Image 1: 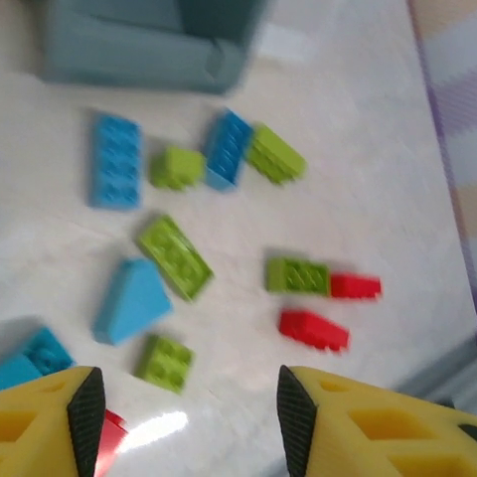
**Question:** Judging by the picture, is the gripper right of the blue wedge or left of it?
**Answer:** right

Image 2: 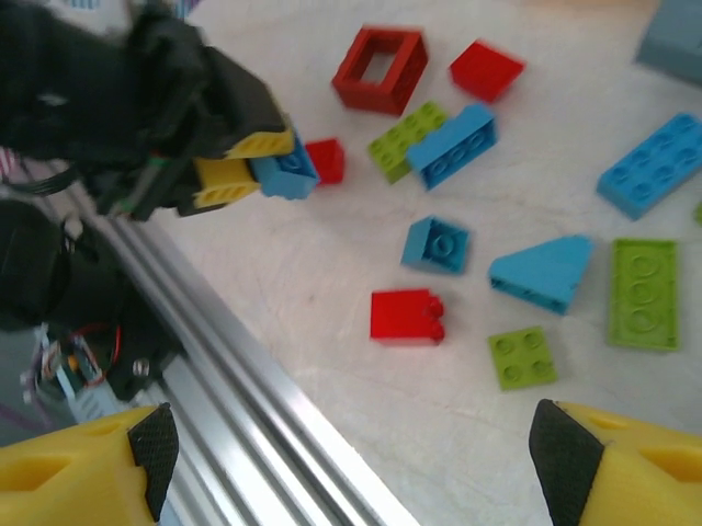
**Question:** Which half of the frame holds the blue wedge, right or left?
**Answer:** right

